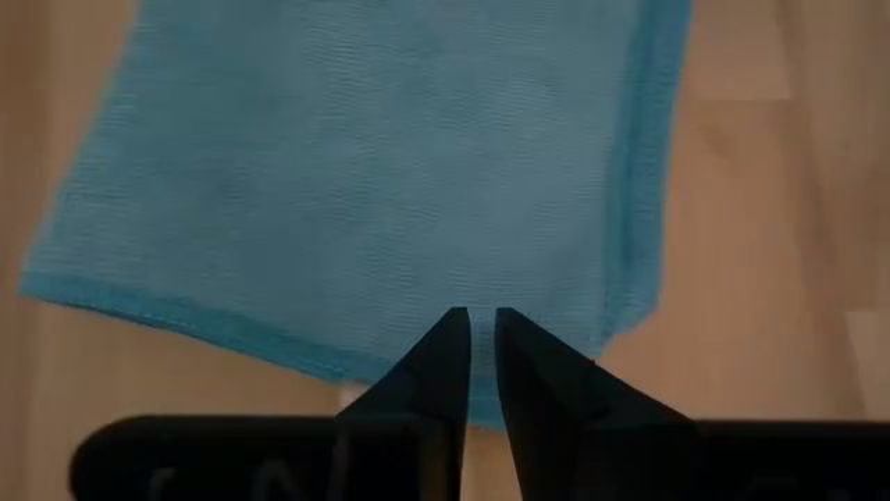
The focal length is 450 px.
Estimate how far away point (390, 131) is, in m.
0.13
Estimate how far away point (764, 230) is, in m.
0.15
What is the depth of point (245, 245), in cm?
12.1
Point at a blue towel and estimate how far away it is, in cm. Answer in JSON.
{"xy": [369, 162], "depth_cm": 13.0}
